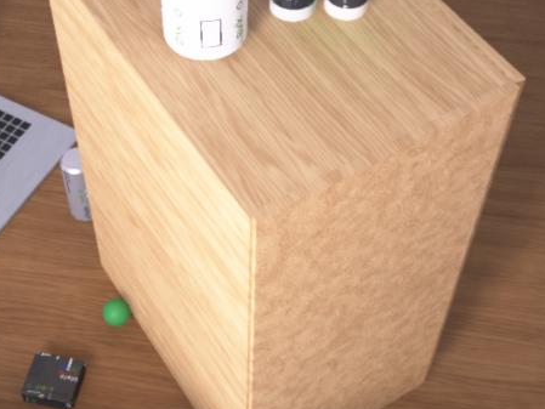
[INFO] depth of the ball near [117, 312]: 153.1 cm
[INFO] camera-to-spot at pixel [253, 90] distance: 99.5 cm
[INFO] depth of the spot at pixel [78, 75]: 121.3 cm
[INFO] the spot at pixel [466, 227] range from camera: 118.6 cm
